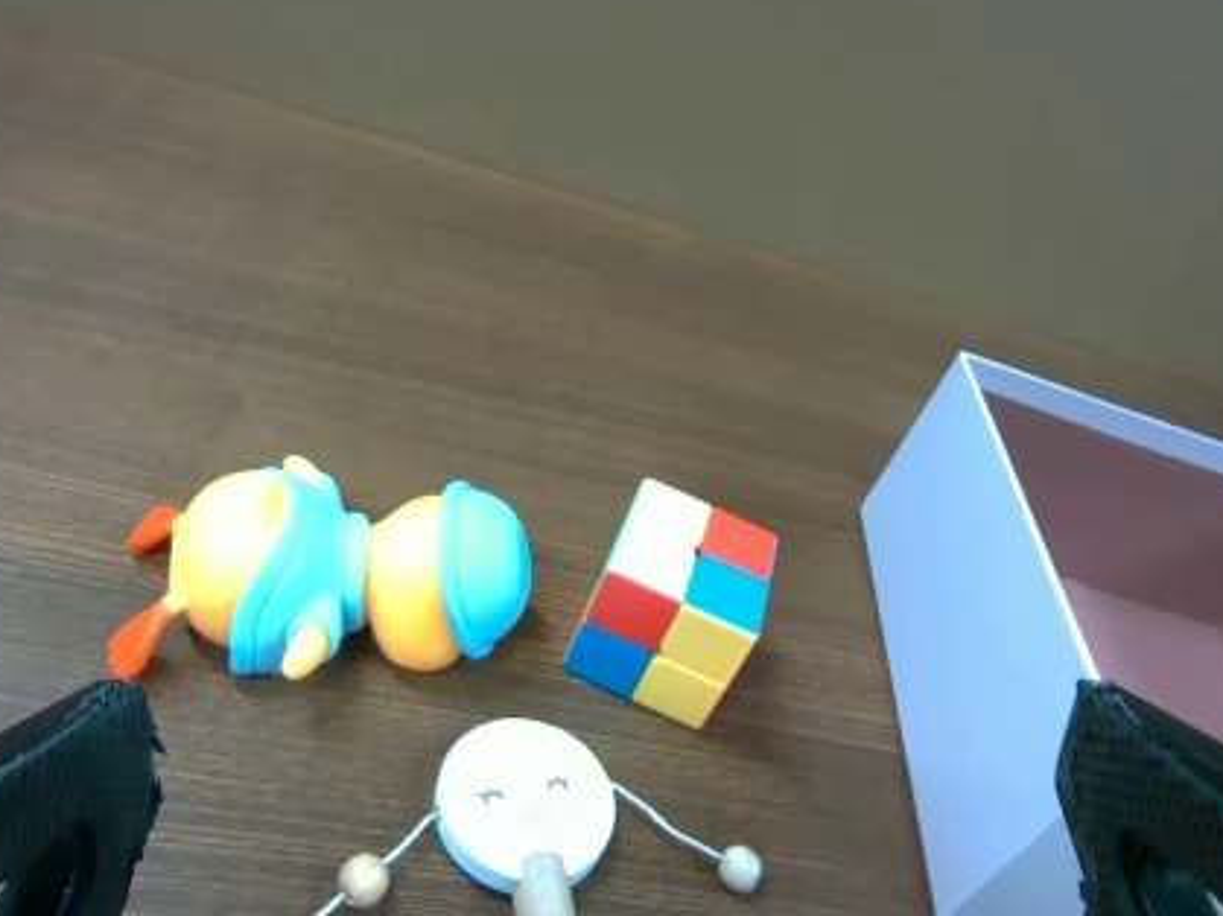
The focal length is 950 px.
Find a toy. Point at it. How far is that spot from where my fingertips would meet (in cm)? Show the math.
Where the fingertips would meet: pixel (601, 727), depth ≈ 9.5 cm
Toy: pixel (672, 622), depth ≈ 28.5 cm
Forward = object depth - fingertip depth = 28.5 - 9.5 = 19.0 cm
Right of the fingertips ≈ 2.0 cm
Down from the fingertips ≈ 3.6 cm
Straight-line distance = sqrt(forward^2 + right^2 + down^2) = sqrt(19.0^2 + 2.0^2 + 3.6^2) = 19.4 cm
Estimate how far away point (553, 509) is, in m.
0.371
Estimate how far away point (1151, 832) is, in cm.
7.9
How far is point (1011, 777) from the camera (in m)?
0.261
